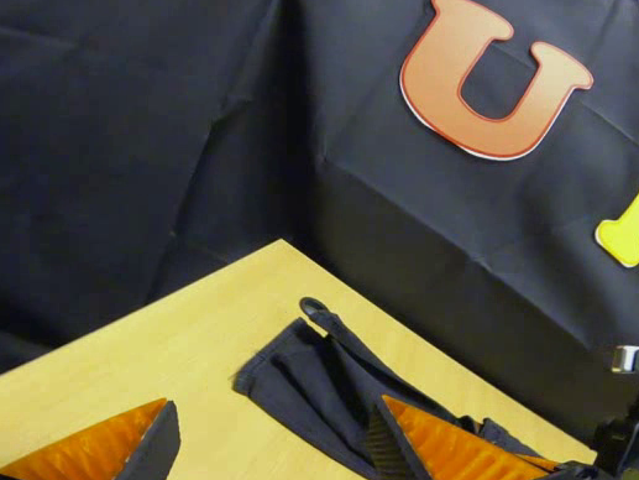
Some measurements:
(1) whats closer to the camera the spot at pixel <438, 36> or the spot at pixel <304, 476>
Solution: the spot at pixel <304, 476>
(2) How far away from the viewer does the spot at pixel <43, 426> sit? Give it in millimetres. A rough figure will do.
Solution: 201 mm
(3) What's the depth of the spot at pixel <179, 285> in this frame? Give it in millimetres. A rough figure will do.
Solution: 821 mm
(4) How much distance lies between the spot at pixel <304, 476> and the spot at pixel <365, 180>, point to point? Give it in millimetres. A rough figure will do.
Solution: 514 mm
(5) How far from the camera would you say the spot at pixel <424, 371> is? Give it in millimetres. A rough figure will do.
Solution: 569 mm
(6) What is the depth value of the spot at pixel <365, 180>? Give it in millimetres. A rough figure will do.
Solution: 657 mm
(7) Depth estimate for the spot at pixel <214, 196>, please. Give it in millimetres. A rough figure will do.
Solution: 777 mm
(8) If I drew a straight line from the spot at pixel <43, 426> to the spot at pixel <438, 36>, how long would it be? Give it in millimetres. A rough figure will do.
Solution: 786 mm
